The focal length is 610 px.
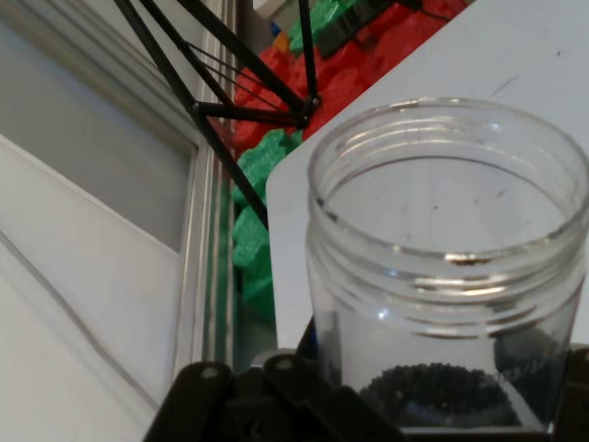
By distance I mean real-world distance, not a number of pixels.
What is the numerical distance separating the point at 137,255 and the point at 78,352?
189mm

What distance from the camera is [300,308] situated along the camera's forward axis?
573 millimetres

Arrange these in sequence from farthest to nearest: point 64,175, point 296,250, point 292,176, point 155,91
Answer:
point 155,91, point 64,175, point 292,176, point 296,250

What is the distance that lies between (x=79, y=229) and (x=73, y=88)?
0.272 meters

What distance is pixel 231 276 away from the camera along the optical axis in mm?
814

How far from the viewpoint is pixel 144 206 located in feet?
2.913

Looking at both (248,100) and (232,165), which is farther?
(248,100)

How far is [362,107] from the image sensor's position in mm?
703

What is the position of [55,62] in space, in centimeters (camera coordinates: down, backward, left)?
(-23.5, -91.7, 35.3)

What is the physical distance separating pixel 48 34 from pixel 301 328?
0.636 m

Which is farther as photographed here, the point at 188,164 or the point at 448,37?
the point at 188,164

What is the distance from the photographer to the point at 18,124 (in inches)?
30.82

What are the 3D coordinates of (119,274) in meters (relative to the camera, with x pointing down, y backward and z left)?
(0.066, -0.761, 0.215)

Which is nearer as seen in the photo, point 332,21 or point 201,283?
point 201,283

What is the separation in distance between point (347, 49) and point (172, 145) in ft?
1.101

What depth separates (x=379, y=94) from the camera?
696 mm

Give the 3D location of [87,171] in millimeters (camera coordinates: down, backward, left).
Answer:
(-67, -835, 279)

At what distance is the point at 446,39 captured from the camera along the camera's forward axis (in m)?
0.662

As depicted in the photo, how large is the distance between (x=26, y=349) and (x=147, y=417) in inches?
5.72

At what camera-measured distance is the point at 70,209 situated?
0.764 metres

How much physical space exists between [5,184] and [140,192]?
22.2cm

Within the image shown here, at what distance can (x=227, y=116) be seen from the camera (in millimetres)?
786

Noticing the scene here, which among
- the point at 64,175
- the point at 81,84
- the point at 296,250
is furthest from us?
the point at 81,84
